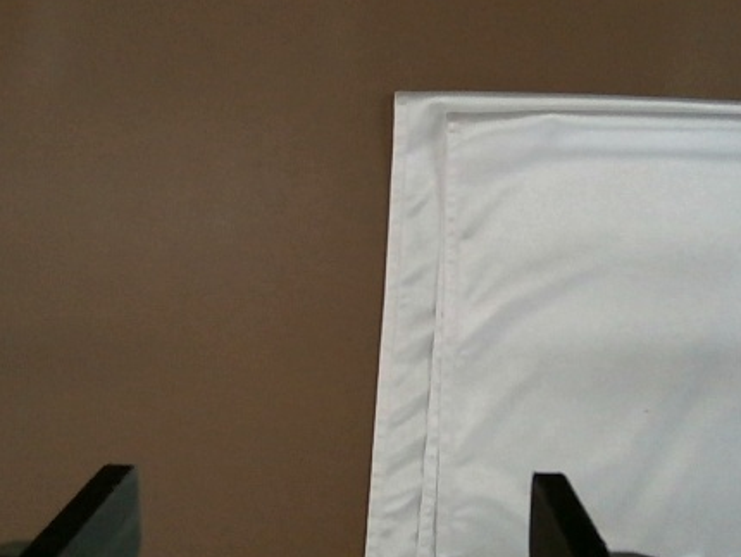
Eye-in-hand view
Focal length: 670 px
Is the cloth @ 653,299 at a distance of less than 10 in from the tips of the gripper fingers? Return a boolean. False
